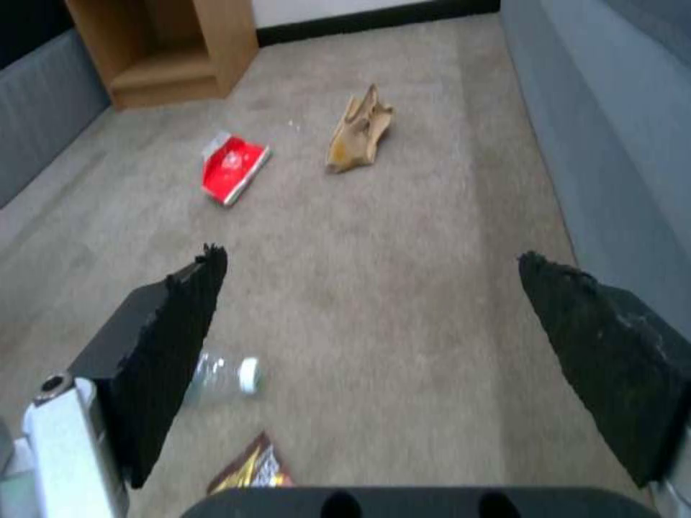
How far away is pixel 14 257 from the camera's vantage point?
28.37 inches

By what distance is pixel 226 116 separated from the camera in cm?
96.4

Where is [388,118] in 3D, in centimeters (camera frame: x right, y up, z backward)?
(8.8, 22.7, -74.3)

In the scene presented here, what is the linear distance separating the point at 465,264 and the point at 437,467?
0.765 feet

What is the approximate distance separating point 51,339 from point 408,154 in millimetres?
670

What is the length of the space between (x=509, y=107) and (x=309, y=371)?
0.611m

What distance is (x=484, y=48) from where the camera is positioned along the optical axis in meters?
0.949

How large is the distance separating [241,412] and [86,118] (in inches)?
40.86

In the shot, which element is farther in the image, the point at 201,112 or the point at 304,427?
the point at 201,112

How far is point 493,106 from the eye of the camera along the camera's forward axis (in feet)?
2.500

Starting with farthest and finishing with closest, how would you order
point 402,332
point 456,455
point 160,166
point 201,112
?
point 201,112, point 160,166, point 402,332, point 456,455

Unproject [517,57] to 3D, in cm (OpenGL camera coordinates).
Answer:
(39.2, 35.2, -80.3)

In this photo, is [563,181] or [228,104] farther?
[228,104]

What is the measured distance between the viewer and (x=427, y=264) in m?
0.526

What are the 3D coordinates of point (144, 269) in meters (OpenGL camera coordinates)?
(-0.365, -0.012, -0.628)

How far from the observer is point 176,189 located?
2.544 ft

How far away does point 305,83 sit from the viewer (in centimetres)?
100.9

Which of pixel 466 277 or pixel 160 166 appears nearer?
pixel 466 277

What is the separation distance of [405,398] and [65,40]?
1233mm

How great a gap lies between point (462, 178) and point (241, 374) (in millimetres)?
452

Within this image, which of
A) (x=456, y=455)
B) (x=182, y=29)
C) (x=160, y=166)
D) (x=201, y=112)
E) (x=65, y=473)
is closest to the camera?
(x=65, y=473)

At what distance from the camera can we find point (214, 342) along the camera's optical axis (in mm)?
505

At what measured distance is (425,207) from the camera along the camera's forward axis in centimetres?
60.4
